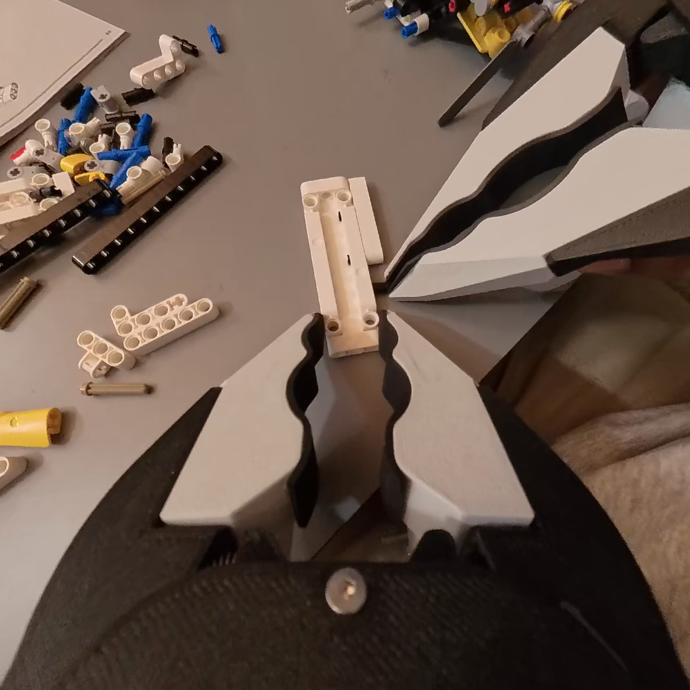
Question: How much distance lies between the spot at (342, 73) and the grey counter at pixel (279, 117), point to point?
Answer: Approximately 4.7 cm.

Question: Taking depth into account, what's the distance between the spot at (45, 178) and the spot at (380, 118)?
Answer: Straight line: 17.2 cm.

Question: What is the true 3D distance from the spot at (459, 147) to the spot at (571, 206)?
Answer: Best guess: 10.4 cm.

Question: Where along the depth axis is the grey counter at pixel (279, 117), counting from the camera?
Answer: Approximately 19.4 cm.

Question: The spot at (571, 206): less than 20 cm from camera?
Answer: Yes

Question: Estimate depth: the spot at (662, 561).
Answer: 11.9 cm, roughly.

Question: quick q: the spot at (342, 73) under 11 cm from the cam?
Answer: No

Question: The spot at (45, 178) — depth?
Answer: About 17.6 cm.

